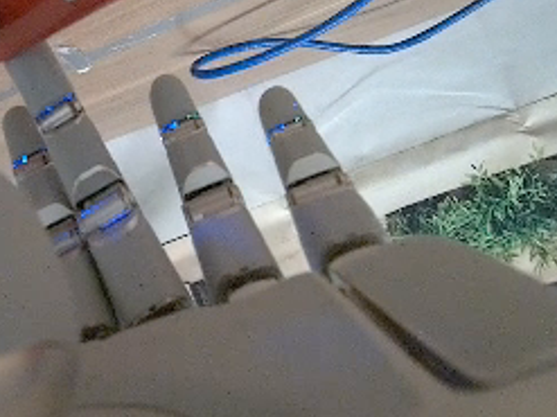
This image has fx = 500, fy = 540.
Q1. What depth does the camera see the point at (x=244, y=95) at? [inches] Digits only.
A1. 24.6

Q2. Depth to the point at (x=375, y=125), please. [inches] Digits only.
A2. 25.2

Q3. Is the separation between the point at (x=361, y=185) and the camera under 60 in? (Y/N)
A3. Y.

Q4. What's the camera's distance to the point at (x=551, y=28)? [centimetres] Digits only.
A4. 64.7

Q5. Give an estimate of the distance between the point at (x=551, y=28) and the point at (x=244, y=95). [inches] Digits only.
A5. 12.2

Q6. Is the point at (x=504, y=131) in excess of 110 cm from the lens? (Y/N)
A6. N.

